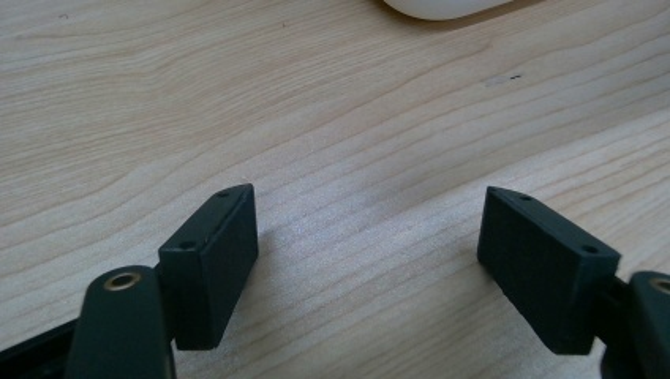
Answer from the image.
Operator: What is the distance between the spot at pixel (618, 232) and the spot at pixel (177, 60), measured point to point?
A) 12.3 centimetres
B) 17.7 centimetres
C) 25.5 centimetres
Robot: B
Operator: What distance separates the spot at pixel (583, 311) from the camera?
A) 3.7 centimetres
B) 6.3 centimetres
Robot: B
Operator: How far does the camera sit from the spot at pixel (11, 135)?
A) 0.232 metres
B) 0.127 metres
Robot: B
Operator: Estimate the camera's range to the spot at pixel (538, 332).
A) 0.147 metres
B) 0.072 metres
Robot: B
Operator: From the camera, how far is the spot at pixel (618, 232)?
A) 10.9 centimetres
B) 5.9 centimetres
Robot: A
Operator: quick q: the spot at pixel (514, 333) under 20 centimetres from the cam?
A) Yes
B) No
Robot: A
